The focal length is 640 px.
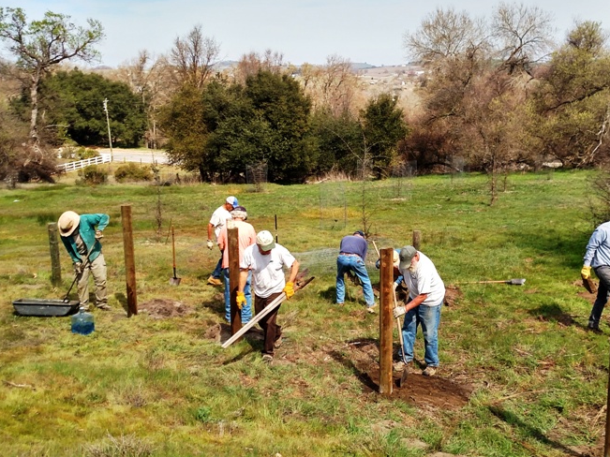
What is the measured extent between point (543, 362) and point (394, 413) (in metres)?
2.72

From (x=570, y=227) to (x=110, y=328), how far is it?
1419 cm

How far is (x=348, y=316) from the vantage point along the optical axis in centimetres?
1086

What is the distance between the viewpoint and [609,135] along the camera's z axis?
128ft

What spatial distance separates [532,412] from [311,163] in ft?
109

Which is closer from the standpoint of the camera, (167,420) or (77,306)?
(167,420)

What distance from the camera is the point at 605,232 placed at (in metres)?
9.33

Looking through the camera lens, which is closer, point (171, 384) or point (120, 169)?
point (171, 384)

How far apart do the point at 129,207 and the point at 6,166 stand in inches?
1162

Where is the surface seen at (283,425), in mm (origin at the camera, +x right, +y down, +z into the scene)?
(-219, 2068, 6757)

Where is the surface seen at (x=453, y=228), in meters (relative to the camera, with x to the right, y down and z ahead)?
(4.67, 0.01, 19.74)

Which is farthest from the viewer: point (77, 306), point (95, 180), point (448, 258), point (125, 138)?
point (125, 138)

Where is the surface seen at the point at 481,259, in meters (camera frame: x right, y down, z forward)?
(4.24, 0.76, 15.10)

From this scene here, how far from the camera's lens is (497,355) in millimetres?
8933

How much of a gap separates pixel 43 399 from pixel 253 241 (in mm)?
3746

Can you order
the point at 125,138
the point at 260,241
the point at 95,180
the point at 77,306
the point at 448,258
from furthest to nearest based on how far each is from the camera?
the point at 125,138 → the point at 95,180 → the point at 448,258 → the point at 77,306 → the point at 260,241

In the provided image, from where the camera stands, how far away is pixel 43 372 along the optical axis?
26.0 ft

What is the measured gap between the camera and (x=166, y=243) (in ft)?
60.2

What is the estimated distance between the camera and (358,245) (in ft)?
36.4

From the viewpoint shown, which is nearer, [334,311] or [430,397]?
[430,397]

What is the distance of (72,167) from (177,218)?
26972 millimetres

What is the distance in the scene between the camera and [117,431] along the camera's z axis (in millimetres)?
6297

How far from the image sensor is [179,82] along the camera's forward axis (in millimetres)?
60013
